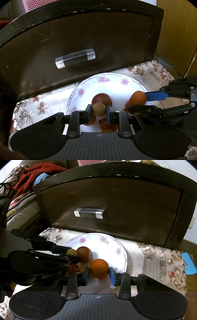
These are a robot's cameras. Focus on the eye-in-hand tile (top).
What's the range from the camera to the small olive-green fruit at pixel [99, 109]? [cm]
Approximately 14 cm.
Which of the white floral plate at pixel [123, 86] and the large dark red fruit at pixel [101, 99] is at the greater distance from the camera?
I think the white floral plate.
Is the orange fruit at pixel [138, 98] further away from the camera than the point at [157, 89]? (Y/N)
N
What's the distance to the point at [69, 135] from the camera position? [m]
Roughly 0.06 m from the viewpoint.
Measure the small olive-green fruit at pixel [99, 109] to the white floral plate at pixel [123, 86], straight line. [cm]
About 11 cm.
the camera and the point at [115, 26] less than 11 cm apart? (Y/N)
N
